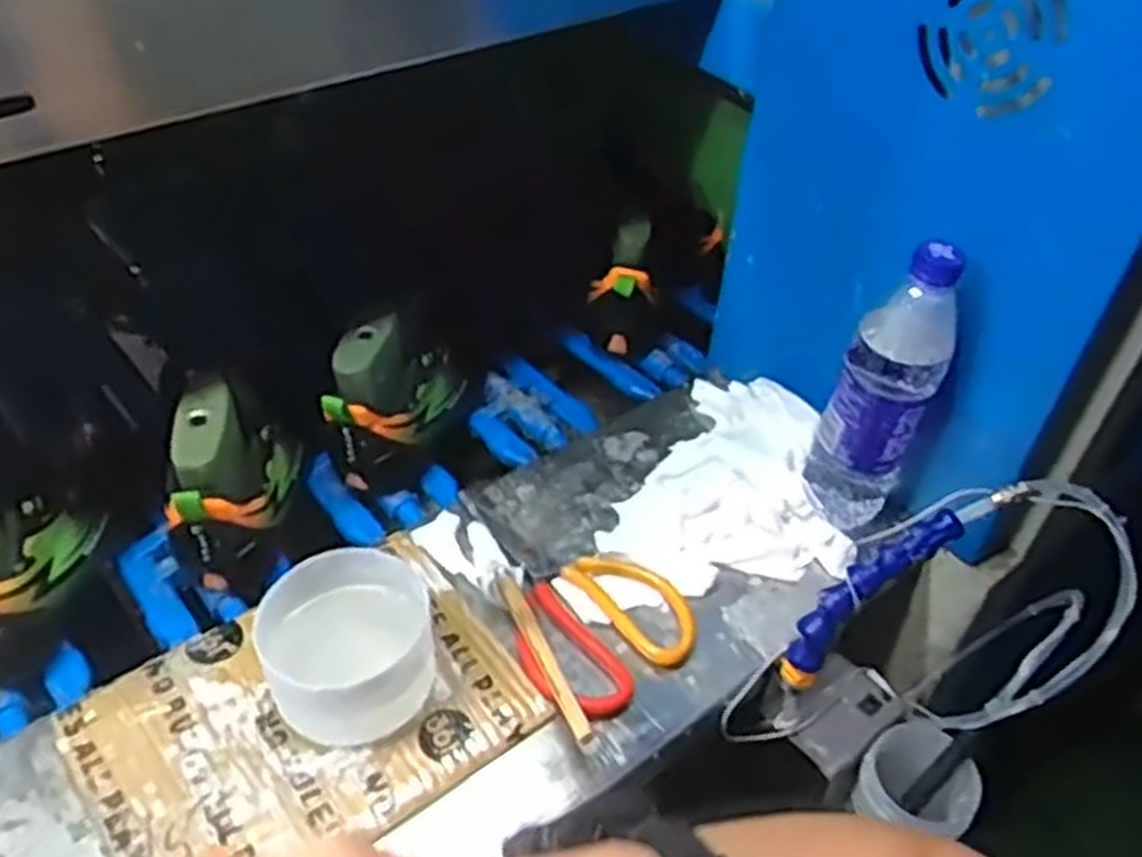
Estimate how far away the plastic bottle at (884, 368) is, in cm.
68.8
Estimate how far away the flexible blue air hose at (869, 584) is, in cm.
61.4
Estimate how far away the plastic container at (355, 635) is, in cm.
56.3
